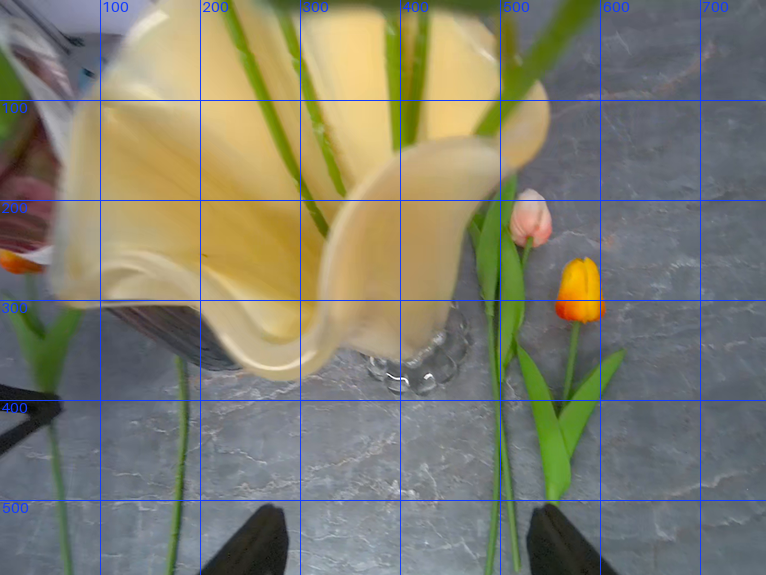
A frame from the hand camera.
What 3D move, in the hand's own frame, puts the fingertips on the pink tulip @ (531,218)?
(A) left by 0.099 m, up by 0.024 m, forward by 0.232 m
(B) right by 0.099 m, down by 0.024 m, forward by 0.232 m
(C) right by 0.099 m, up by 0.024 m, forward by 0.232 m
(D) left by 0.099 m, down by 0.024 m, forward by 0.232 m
C
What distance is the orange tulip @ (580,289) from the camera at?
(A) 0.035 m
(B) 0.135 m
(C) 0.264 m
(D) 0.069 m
C
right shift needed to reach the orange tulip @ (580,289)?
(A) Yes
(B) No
A
